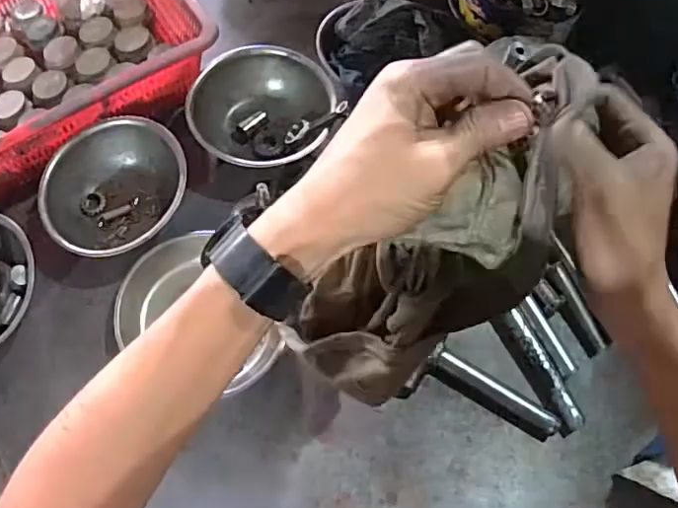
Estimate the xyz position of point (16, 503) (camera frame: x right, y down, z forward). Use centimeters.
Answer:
(-15.5, 12.5, 24.9)

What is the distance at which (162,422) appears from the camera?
0.872ft

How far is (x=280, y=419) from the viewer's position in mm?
677

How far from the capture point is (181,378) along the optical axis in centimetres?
26.4

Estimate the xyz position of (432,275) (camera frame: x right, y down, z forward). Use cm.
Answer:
(5.7, 1.3, 36.5)

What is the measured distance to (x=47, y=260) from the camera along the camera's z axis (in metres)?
0.71

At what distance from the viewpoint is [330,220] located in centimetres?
26.0

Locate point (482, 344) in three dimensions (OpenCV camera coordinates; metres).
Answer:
(0.174, 0.109, 0.714)

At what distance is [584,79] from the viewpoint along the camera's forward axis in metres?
0.27

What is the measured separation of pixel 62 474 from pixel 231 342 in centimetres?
10.4

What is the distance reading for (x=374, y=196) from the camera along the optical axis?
10.15 inches

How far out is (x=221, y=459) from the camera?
65.7 cm

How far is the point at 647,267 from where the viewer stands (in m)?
0.27

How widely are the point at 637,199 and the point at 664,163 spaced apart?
33mm
